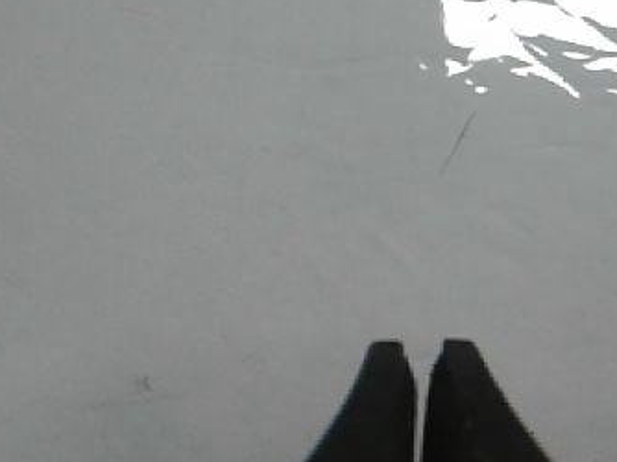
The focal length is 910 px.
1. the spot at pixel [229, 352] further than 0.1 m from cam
Yes
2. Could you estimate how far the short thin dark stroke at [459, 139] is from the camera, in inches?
8.3 in from the camera.
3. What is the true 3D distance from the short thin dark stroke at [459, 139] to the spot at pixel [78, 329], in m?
Straight line: 0.094 m.
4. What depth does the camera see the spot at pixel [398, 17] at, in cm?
22.0 cm.
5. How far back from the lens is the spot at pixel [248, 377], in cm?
20.2 cm.
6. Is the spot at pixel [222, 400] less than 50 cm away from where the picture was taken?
Yes
